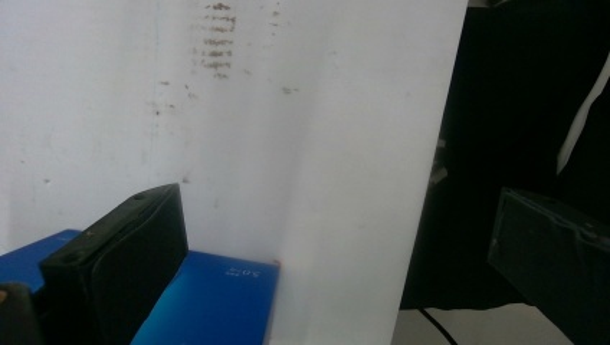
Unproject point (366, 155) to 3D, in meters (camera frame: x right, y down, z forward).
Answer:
(0.064, -0.018, 0.330)

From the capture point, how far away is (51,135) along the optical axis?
1.094 feet

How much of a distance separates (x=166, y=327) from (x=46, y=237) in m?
0.197

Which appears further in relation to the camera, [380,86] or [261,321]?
[380,86]

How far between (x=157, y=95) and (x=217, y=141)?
0.078m

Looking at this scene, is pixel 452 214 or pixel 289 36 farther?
pixel 452 214

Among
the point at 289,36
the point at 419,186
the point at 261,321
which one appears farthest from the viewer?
the point at 419,186

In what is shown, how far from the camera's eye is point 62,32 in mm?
316

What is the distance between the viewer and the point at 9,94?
12.88 inches

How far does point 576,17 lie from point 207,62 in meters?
0.466

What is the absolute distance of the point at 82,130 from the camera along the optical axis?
33.2cm

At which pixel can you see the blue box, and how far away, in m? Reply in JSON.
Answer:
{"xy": [207, 302], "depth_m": 0.263}

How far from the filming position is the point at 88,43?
0.317 m

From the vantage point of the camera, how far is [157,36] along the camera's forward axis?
315 mm

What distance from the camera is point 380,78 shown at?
1.041 feet

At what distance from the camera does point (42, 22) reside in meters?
0.315

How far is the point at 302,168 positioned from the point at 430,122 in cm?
14.2

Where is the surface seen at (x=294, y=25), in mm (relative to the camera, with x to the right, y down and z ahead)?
(-11, -147, 310)
